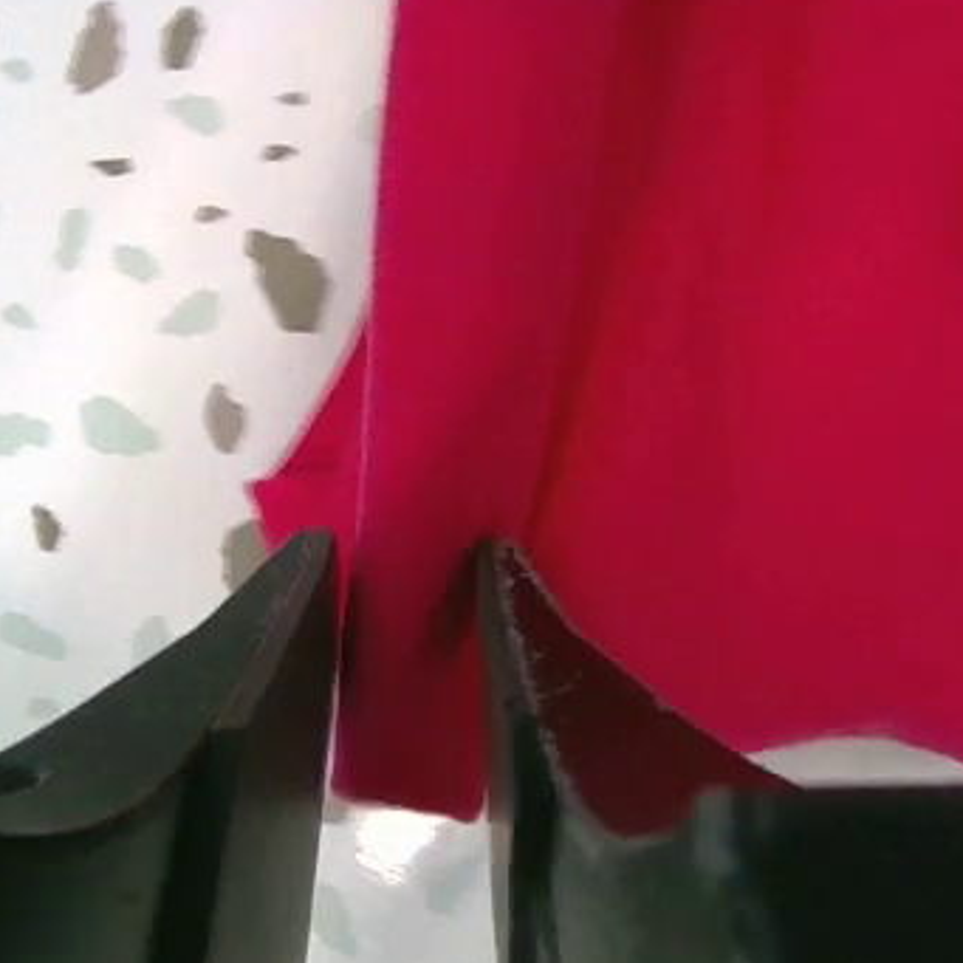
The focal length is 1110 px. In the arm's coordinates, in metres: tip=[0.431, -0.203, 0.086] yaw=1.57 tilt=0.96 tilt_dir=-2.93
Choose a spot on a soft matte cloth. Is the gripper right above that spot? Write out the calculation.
Soft matte cloth: pixel (862, 232)
Where the gripper would land: (403, 557)
Gap right in the picture ≈ 0.063 m
Gap up in the picture ≈ 0.052 m
Picture right, in the arm's axes = (cos(yaw), sin(yaw)) = (cos(1.57), sin(1.57)) = (0.001, 1.000)
Picture up, in the arm's axes = (-sin(yaw), cos(yaw)) = (-1.000, 0.001)
Move = gap right × picture right + gap up × picture up = 0.063 × (0.001, 1.000) + 0.052 × (-1.000, 0.001) = (-0.052, 0.063) m
Goal = tip + move = (0.431, -0.203) + (-0.052, 0.063) = (0.379, -0.140) m
Length of the move = √((-0.052)² + 0.063²) = 0.082 m
Lined up (within 0.02 m)? 0.082 ≥ 0.02, so no
